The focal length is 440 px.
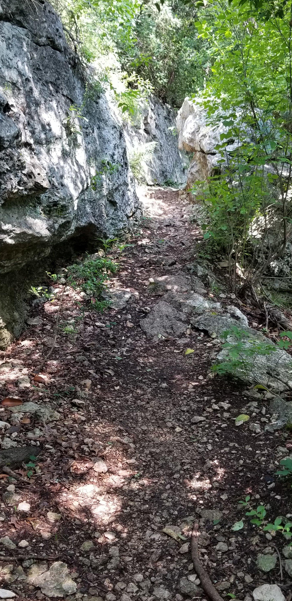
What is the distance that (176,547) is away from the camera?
8.57ft

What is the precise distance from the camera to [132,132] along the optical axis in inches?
511

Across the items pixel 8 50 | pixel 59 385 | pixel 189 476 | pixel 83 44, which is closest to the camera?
pixel 189 476

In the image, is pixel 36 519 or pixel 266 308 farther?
pixel 266 308

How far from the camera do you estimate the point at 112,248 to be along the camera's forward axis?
7594 mm

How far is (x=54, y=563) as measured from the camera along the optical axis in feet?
7.92

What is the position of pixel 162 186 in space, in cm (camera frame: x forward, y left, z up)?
(1437, -53, 371)

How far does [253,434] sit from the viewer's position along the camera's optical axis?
350cm

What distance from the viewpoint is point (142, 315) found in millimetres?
5867

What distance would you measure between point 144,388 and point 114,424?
0.68m

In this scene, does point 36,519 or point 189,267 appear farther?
point 189,267

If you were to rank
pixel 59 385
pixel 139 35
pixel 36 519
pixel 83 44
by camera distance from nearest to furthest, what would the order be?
pixel 36 519
pixel 59 385
pixel 83 44
pixel 139 35

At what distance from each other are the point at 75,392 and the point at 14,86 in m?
3.51

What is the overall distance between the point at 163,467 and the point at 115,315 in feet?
9.08

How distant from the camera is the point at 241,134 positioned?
5960mm

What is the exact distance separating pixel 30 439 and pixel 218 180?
4900 millimetres

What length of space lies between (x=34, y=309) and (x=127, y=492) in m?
2.90

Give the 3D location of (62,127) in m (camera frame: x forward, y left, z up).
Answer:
(6.04, 1.14, 2.36)

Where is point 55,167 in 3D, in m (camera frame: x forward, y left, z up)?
(5.71, 1.18, 1.73)

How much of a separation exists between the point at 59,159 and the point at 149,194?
21.1 ft

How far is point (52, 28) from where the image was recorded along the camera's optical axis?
19.6 ft

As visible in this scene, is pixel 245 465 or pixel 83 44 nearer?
pixel 245 465

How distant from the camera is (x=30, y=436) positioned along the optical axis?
3.37 meters
